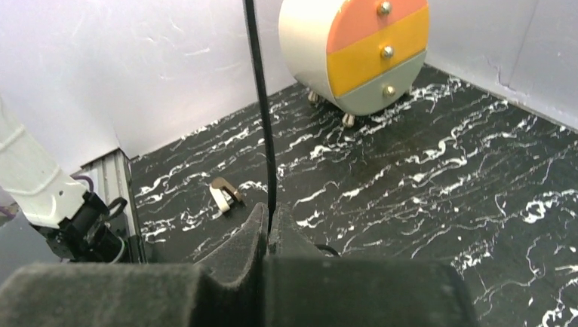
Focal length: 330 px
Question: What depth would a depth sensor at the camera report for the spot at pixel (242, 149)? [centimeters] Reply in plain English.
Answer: Its depth is about 68.2 cm.

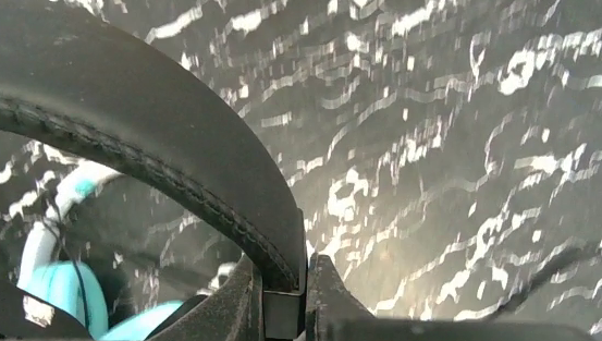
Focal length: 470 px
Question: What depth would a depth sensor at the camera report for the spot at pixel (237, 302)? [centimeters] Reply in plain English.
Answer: Its depth is about 10.1 cm.

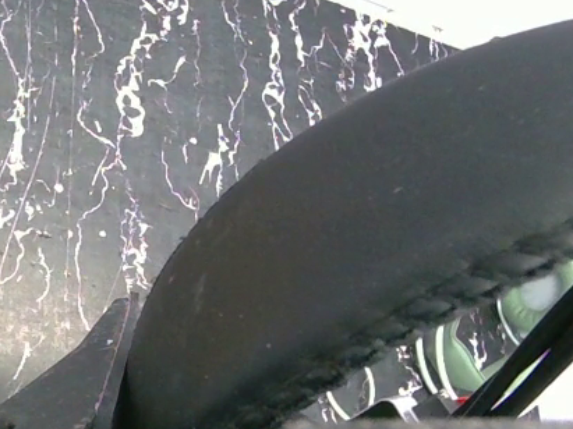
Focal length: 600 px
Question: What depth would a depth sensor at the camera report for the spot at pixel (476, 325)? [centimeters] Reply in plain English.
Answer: Its depth is about 73.1 cm.

